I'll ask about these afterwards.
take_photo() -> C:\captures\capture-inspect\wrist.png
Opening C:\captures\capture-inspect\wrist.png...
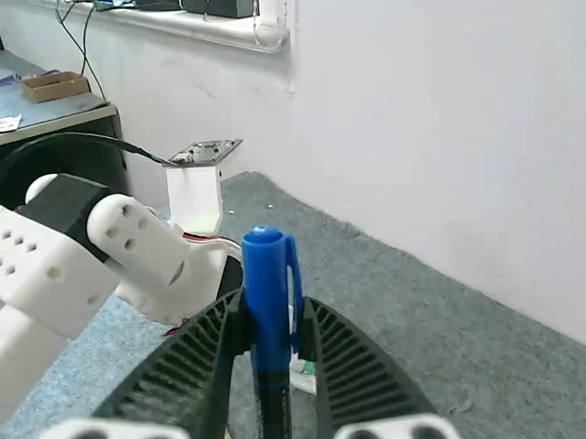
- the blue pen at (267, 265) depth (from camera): 4.6 inches.
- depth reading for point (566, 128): 15.3 inches.
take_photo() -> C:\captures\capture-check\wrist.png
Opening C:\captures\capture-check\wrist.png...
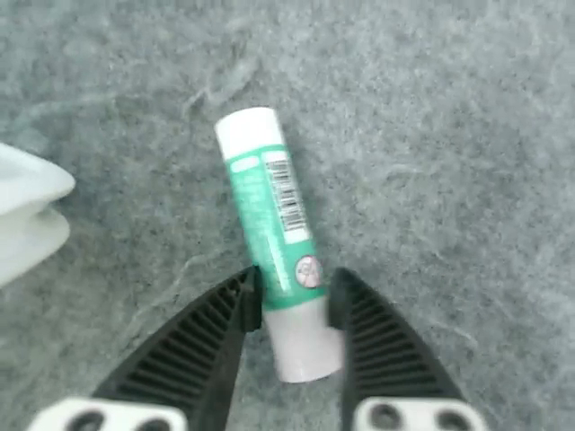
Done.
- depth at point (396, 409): 3.0 inches.
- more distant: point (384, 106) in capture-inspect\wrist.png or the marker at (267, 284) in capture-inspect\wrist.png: Point (384, 106) in capture-inspect\wrist.png.
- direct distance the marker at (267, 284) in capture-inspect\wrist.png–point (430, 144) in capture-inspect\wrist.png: 16.9 inches.
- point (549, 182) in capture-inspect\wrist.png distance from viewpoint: 16.5 inches.
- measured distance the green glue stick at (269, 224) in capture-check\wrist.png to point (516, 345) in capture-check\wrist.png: 3.8 inches.
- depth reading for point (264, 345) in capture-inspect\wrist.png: 4.9 inches.
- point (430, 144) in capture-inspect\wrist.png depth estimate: 19.6 inches.
